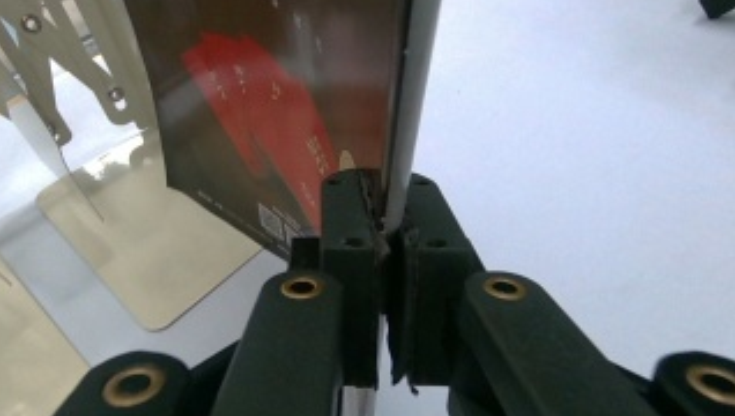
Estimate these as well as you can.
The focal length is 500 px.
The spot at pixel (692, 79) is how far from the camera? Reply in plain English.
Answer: The depth of the spot at pixel (692, 79) is 13.6 in.
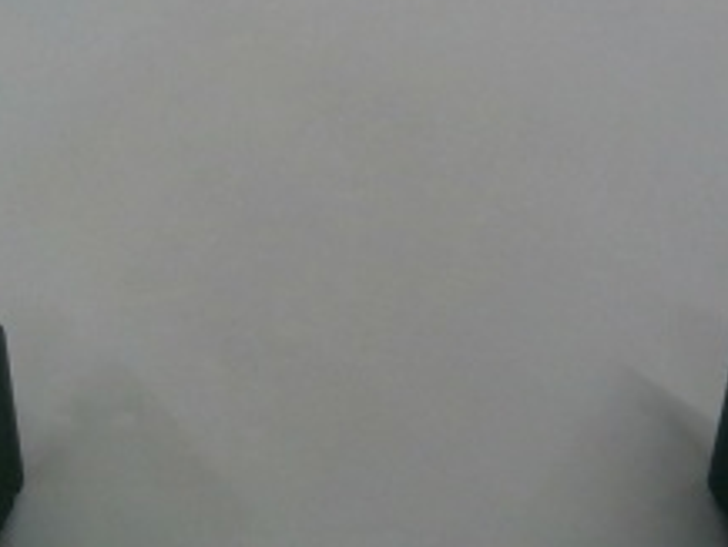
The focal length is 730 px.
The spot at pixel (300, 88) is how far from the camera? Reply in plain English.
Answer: The depth of the spot at pixel (300, 88) is 5.1 in.
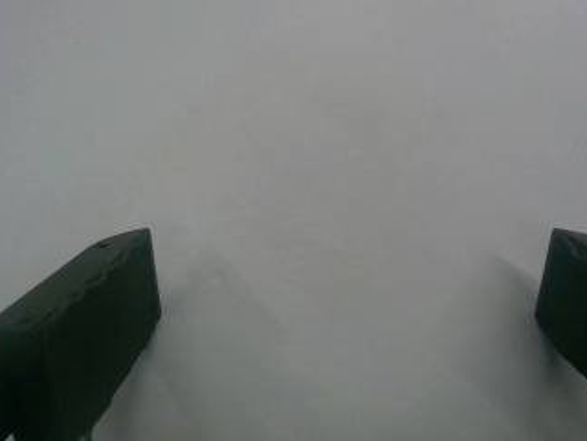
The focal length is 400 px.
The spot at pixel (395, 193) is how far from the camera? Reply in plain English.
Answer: The depth of the spot at pixel (395, 193) is 4.4 in.
